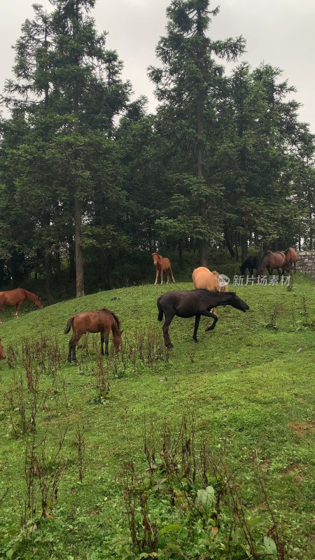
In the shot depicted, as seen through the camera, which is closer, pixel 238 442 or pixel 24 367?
pixel 238 442

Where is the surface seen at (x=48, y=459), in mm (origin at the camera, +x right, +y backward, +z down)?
(-1770, -5391, 2920)

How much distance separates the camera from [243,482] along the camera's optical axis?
4.63 m

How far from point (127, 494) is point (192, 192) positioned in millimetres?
21511

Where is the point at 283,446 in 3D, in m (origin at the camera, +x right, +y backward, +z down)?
(2.07, -5.44, 2.73)

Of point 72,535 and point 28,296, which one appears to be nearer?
point 72,535

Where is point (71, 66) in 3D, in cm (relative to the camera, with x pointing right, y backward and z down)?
(-595, -2281, -1472)

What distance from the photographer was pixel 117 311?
17.5 metres

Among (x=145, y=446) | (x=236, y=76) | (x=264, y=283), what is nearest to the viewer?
(x=145, y=446)

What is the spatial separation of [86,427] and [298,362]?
597cm

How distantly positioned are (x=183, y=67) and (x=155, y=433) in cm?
2538

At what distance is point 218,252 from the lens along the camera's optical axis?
3959 centimetres

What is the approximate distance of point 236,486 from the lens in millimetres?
4418

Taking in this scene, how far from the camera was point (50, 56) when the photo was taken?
23812mm

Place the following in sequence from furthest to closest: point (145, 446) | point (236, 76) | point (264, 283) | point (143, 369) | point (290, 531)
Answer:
point (236, 76), point (264, 283), point (143, 369), point (145, 446), point (290, 531)

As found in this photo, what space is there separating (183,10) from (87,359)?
26.8 metres

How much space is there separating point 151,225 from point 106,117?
9658 millimetres

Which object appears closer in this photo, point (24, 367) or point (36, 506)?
point (36, 506)

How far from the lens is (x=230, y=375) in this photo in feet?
28.3

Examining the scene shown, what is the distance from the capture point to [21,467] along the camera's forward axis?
536 centimetres

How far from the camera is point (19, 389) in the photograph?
8586mm

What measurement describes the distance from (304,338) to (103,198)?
1958cm

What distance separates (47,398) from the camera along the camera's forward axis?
8250 millimetres
